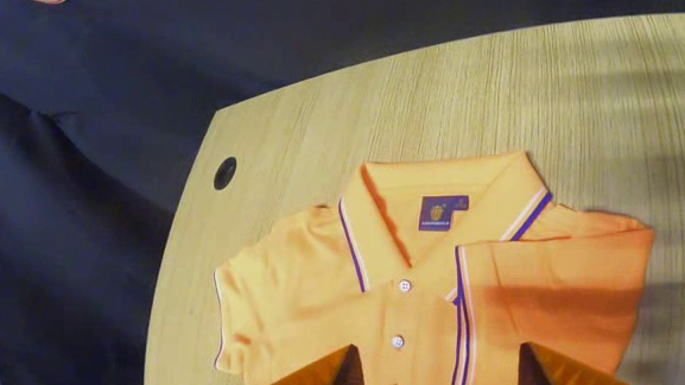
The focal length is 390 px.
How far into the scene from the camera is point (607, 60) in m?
0.227

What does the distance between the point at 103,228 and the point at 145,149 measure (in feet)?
0.784

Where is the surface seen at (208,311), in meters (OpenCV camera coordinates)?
(-0.174, 0.165, 0.436)

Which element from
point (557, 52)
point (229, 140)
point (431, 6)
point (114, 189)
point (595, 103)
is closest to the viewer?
point (595, 103)

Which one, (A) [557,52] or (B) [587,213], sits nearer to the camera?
(B) [587,213]

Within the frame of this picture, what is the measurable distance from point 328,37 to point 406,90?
11.3 cm

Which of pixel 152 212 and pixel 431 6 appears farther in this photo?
pixel 152 212

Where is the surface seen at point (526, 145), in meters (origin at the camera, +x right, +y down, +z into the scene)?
(0.132, -0.040, 0.251)

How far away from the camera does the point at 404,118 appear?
0.343 m

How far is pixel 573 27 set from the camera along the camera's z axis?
0.840 ft

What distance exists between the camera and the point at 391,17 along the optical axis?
0.325 metres

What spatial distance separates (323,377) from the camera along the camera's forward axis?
0.395 feet

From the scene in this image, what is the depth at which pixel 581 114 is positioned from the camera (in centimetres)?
22.9

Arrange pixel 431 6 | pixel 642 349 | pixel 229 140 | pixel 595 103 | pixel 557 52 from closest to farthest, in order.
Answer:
pixel 642 349, pixel 595 103, pixel 557 52, pixel 431 6, pixel 229 140

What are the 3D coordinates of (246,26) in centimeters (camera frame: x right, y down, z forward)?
(-11.6, -20.4, 37.9)

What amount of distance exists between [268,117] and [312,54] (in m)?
0.128

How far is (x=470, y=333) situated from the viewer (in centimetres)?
21.7

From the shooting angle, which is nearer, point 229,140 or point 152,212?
point 229,140

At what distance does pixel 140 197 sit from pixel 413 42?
2.362 feet

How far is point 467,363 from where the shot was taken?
209 mm

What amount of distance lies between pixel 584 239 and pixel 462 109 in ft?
0.535

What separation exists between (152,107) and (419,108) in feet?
1.744

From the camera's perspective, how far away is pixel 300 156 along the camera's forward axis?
422 millimetres
